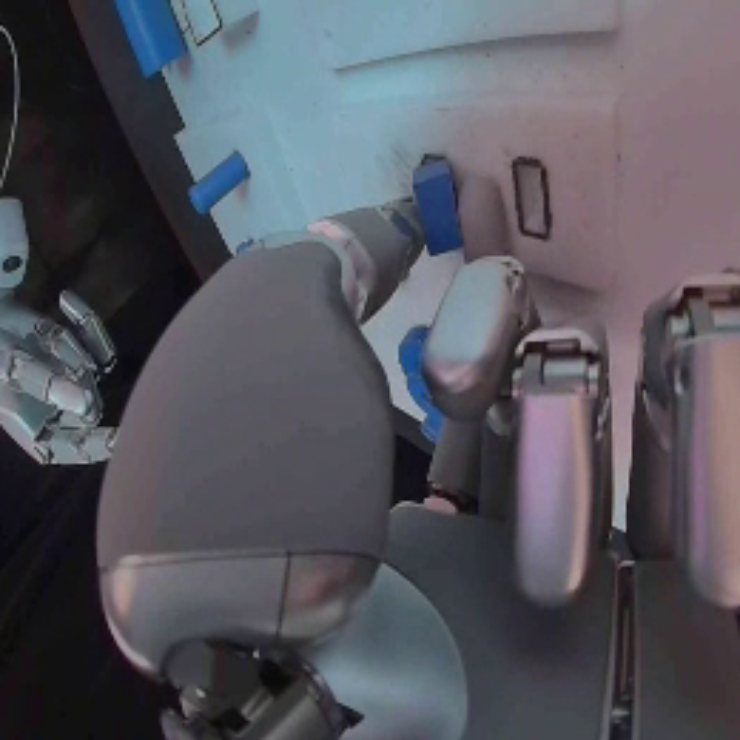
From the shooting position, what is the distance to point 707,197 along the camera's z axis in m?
0.073

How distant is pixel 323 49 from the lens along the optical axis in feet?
0.410

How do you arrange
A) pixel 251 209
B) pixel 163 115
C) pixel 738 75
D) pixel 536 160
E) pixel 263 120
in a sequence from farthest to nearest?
pixel 163 115 → pixel 251 209 → pixel 263 120 → pixel 536 160 → pixel 738 75

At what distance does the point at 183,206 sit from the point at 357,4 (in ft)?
1.283

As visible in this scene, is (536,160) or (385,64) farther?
(385,64)

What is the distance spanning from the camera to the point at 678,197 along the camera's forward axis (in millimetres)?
79

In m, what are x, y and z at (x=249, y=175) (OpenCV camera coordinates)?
(-0.076, -0.093, 0.218)

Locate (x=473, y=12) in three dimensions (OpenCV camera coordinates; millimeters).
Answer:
(26, -75, 81)

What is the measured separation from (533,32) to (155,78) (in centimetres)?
33.7

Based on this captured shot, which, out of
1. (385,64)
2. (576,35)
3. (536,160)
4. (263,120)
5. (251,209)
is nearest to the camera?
(576,35)

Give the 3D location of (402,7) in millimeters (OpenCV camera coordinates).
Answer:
(8, -85, 93)

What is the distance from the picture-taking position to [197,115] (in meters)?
0.244

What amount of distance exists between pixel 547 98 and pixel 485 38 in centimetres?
2.2

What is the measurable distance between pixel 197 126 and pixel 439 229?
218 millimetres

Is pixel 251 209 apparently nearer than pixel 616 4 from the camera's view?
No

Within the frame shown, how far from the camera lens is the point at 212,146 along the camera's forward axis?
0.232m

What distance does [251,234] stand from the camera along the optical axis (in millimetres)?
270

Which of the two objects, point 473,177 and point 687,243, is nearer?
point 687,243

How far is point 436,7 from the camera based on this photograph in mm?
86

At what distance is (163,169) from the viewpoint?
0.398 meters

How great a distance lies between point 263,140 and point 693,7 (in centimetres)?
20.0

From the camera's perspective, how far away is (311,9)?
0.379 feet
